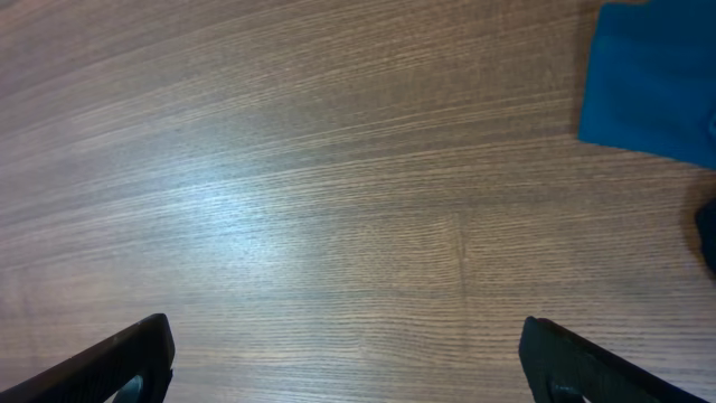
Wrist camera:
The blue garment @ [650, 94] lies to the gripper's right.
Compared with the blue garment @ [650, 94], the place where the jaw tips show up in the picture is lower.
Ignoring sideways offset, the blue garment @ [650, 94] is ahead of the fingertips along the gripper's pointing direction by 13.9 cm.
